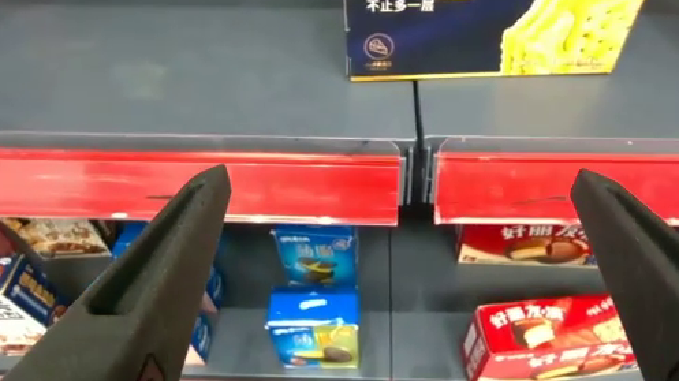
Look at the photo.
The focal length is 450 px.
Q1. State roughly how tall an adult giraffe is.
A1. An adult giraffe is roughly 4.5 to 5.5 metres tall.

Q2. Range to the dark blue cracker box @ (x=497, y=11)?
A2. 22.7 cm

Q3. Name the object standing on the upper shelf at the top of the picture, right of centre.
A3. It is a dark blue and yellow box with a picture of crackers or biscuits on it.

Q4. Farther one, point (x=619, y=239) or point (x=309, y=362)?
A4. point (x=309, y=362)

Q5. How far apart are the dark blue cracker box @ (x=497, y=11) and point (x=499, y=19) in real space, point to point?
A5. 0.5 cm

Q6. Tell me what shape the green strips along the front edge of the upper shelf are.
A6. Long rectangles, but they're red, not green.

Q7. Could you estimate how far point (x=275, y=191) is from the camera?
A7. 24.1 cm

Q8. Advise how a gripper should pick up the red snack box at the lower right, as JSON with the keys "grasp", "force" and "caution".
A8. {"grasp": "pinch two opposite sides of the box", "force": "gentle", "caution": "avoid crushing the carton or bumping the shelf above"}

